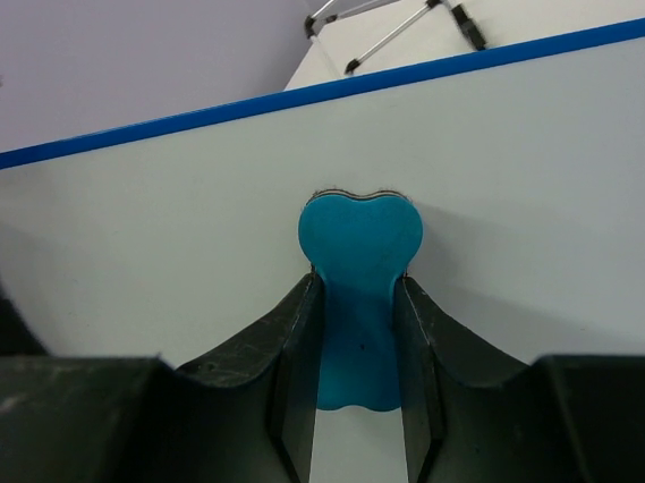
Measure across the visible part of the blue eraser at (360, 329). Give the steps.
True size ≈ 6.7 cm
Edge pixels: (360, 197), (360, 405)
Apparent size = 405 - 197 = 208 px
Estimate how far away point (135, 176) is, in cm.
16.2
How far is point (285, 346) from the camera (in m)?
0.086
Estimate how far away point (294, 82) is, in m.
0.712
